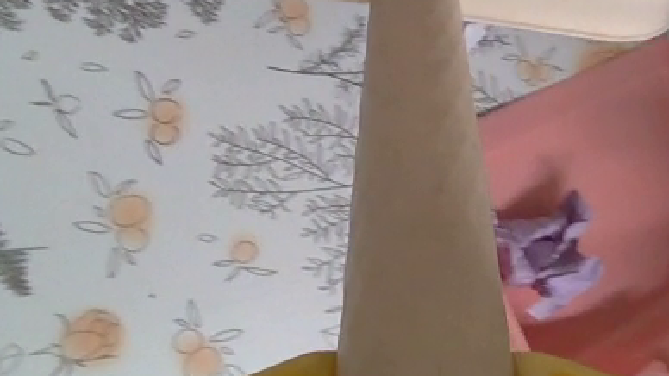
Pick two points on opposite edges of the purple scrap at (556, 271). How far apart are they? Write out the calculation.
True size ≈ 4.2 cm
Edges: (536, 217), (568, 301)
Size in the image = √((568 - 536)² + (301 - 217)²) = 90 px
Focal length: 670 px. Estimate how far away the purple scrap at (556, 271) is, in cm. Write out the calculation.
Depth = focal length · true size / size in the image = 670 · 4.2 / 90 = 31.3 cm
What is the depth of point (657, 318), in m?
0.313
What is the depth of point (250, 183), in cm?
25.1
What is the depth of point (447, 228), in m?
0.095
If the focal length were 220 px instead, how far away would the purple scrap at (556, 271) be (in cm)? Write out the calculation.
Depth = focal length · true size / size in the image = 220 · 4.2 / 90 = 10.3 cm
